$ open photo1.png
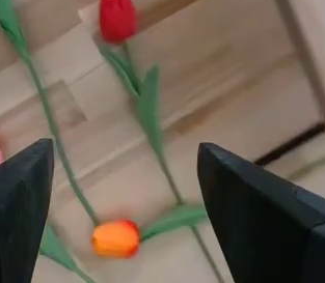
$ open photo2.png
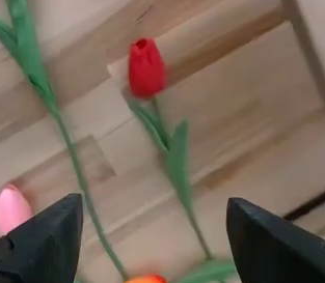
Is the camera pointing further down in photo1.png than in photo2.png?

yes

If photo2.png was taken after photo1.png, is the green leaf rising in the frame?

no

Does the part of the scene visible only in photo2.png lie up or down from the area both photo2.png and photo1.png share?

up

